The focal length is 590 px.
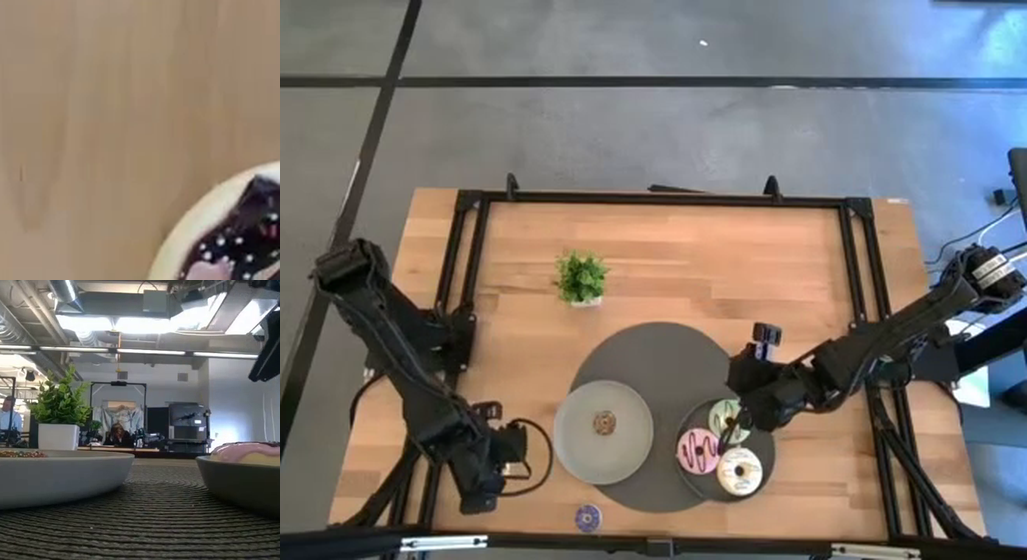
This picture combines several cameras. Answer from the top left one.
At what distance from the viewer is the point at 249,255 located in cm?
14.7

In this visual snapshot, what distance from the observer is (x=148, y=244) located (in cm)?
17.4

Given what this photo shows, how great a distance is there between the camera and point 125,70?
0.163 meters

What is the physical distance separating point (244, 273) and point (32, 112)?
2.69 inches

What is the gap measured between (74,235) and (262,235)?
0.054 m

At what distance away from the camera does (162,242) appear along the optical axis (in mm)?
173

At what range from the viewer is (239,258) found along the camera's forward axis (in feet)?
0.482

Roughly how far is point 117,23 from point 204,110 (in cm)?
3.2

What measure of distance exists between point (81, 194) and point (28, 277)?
2.8 centimetres

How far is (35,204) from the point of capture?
17.2 cm

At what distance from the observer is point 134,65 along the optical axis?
0.535 feet

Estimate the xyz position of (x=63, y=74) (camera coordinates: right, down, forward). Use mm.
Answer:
(-18, -17, 164)

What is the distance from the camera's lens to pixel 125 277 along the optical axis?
0.176 meters

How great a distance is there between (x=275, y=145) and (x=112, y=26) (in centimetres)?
5.4

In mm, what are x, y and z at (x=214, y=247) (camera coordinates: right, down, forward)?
(19, 27, 147)

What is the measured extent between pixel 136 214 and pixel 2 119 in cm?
4.2

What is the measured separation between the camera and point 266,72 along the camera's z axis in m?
0.162

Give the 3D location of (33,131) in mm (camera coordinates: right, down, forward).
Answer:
(-26, -2, 167)
